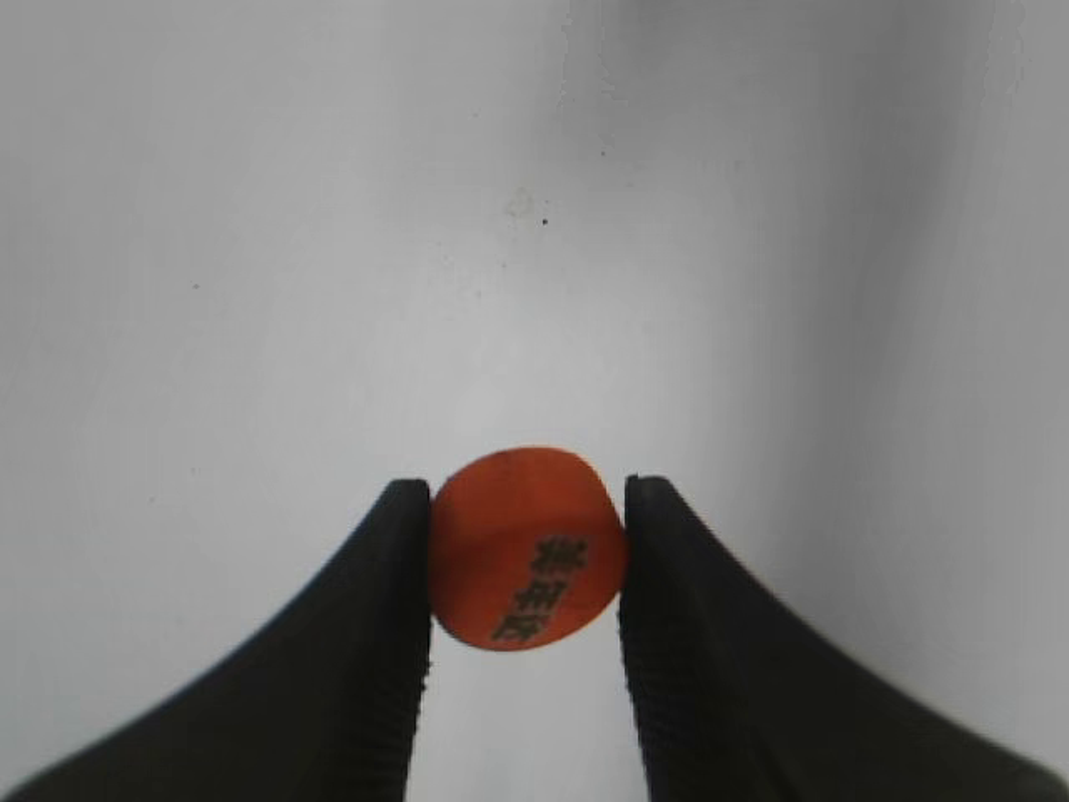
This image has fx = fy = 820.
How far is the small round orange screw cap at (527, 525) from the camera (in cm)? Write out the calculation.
Actual span ≈ 2.7 cm
Endpoints: (527, 448), (527, 647)
Span in the image = 647 - 448 = 199 px
Depth = focal length × actual span / span in the image = 820 × 2.7 / 199 = 11.1 cm
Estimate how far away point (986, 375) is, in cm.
22.9
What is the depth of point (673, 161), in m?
0.22
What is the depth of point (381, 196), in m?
0.23
